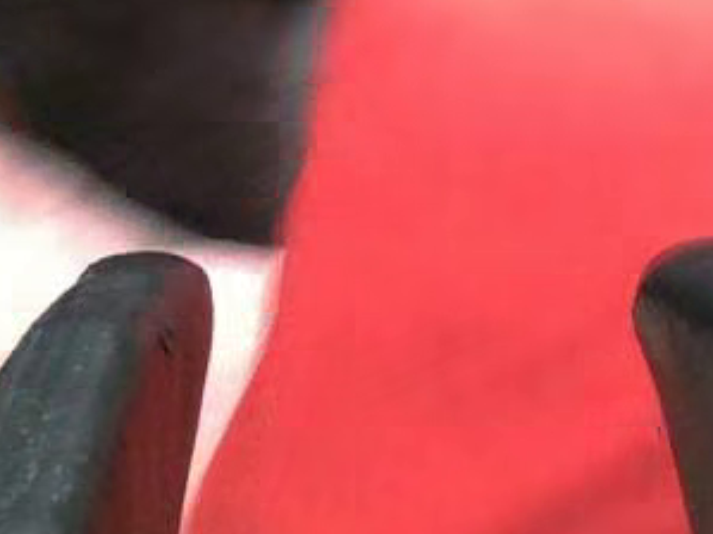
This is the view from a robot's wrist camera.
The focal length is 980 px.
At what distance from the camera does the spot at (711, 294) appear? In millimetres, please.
I'd say 85 millimetres.

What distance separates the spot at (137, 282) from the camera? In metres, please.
0.085 metres.

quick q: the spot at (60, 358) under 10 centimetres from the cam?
yes

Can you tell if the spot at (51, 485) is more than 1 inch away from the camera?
yes

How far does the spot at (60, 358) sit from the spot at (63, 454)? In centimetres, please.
Estimated: 1.0 centimetres.

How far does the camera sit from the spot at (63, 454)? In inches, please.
Around 2.5 inches.

